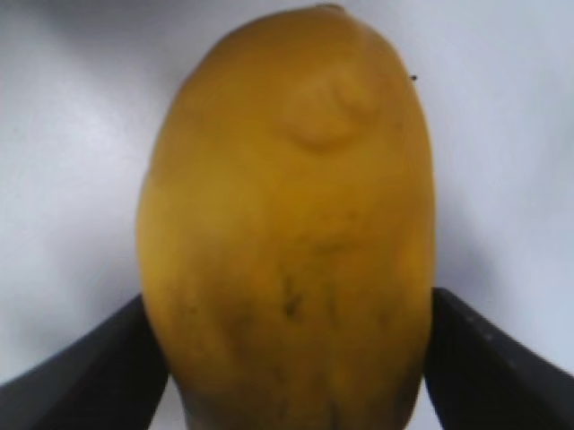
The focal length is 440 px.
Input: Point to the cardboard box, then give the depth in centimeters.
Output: no cardboard box visible
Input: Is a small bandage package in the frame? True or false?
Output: false
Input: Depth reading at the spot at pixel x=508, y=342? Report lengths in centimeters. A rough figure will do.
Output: 9
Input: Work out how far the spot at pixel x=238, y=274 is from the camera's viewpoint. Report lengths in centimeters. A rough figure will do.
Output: 8
